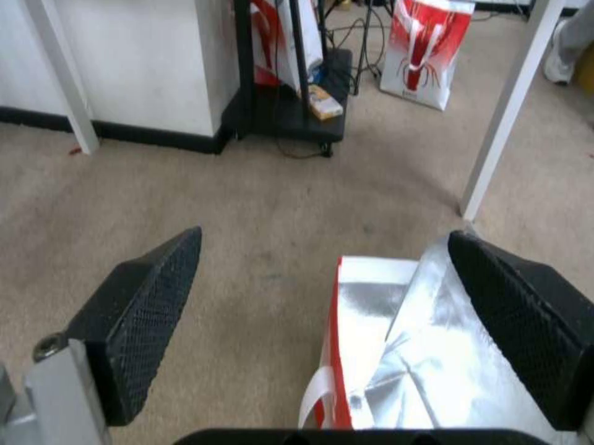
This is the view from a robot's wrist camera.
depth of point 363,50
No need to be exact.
1331 mm
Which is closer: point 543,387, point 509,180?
point 543,387
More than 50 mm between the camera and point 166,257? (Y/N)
Y
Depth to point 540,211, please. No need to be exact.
880 mm
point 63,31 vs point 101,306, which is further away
point 63,31
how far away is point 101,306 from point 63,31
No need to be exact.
1142 mm
